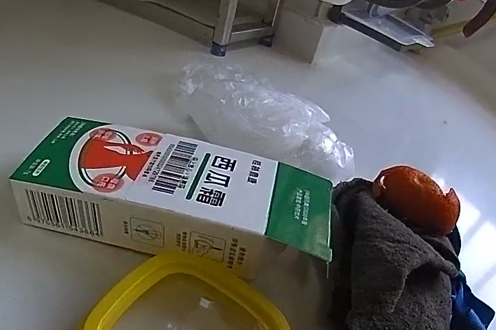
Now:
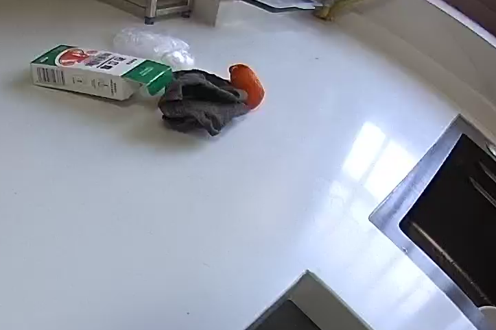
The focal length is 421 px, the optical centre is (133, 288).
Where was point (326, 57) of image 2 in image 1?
[450, 119]
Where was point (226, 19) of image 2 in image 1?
[323, 53]
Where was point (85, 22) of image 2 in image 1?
[114, 50]
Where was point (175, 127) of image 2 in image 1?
out of view
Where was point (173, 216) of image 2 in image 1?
out of view
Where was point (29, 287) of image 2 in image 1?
out of view
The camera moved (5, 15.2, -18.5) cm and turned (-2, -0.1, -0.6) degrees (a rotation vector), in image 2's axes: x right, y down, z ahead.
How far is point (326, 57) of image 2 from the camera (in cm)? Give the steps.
Same point in image 1: (450, 119)
Lens distortion: too large to triangulate
Estimated depth: about 49.4 cm
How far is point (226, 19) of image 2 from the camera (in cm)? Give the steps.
Same point in image 1: (323, 53)
Lens distortion: too large to triangulate
Estimated depth: about 49.5 cm
